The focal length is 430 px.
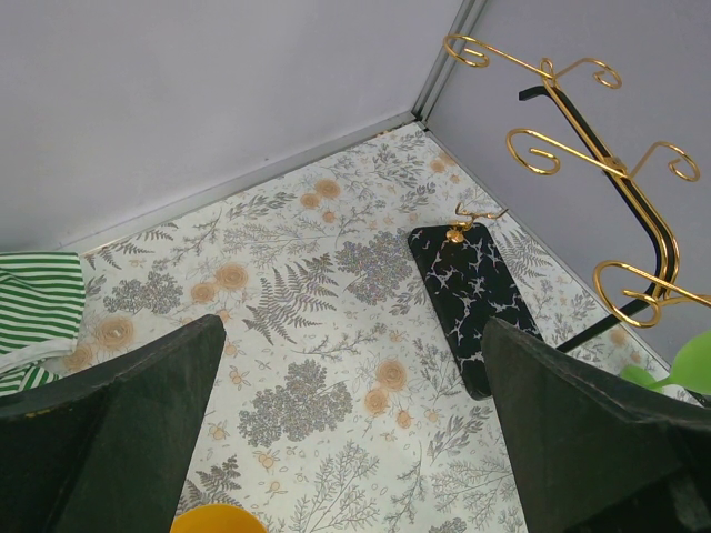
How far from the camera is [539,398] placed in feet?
0.341

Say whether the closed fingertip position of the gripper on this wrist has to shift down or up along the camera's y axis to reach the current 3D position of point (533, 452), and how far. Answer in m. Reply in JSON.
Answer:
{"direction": "down", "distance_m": 0.026}

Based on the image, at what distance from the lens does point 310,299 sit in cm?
56.8

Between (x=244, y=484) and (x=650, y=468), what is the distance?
0.447m

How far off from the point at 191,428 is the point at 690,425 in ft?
0.381

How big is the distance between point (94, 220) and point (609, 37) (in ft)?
2.379

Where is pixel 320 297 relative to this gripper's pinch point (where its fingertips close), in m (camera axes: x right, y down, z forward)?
(-0.046, 0.014, 0.425)

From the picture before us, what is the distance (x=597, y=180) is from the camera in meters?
0.691

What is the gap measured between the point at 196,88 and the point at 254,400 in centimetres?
35.4

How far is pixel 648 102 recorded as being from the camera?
0.594m

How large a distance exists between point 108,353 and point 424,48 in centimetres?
65.7

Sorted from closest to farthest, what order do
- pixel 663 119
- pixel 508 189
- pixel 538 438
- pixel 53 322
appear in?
pixel 538 438, pixel 53 322, pixel 663 119, pixel 508 189

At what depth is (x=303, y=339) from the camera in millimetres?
536

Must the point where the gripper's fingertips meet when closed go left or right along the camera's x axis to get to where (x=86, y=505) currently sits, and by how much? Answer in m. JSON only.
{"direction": "left", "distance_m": 0.046}

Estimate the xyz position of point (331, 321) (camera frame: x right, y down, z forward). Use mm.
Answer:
(-34, 63, 559)

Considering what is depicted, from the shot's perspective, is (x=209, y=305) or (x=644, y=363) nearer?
(x=209, y=305)

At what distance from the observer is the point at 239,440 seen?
458mm

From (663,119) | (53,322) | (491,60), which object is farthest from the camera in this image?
(491,60)

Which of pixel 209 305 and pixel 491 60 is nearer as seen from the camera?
pixel 209 305

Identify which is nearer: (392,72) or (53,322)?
(53,322)

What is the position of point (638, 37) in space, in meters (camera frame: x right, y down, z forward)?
(0.373, -0.313, 0.568)

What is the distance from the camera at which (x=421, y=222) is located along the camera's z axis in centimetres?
69.2

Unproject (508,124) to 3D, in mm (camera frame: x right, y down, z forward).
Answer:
(265, -261, 759)

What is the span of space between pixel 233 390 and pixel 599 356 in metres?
0.532

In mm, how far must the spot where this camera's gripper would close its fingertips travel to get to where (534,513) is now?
76

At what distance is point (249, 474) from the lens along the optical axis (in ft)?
1.454

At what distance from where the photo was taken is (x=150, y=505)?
10.0 cm
